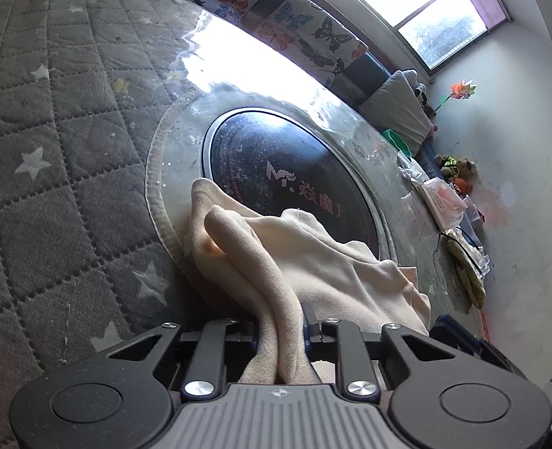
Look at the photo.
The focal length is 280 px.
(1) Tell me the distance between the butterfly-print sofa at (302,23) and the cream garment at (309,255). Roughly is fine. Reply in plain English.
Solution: Straight line: 172cm.
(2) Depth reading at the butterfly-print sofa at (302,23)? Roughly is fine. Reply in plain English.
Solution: 137cm.
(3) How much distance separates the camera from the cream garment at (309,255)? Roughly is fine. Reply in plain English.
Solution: Estimated at 19cm.
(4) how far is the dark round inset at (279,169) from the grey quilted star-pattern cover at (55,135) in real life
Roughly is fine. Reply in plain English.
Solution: ~20cm
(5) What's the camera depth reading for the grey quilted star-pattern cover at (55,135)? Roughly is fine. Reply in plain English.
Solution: Around 13cm.
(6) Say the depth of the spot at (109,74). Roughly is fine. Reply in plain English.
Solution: Close to 19cm.
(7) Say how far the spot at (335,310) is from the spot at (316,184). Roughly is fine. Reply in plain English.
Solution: Roughly 16cm in a straight line.
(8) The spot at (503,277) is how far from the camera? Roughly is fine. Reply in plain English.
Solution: The spot at (503,277) sits about 131cm away.
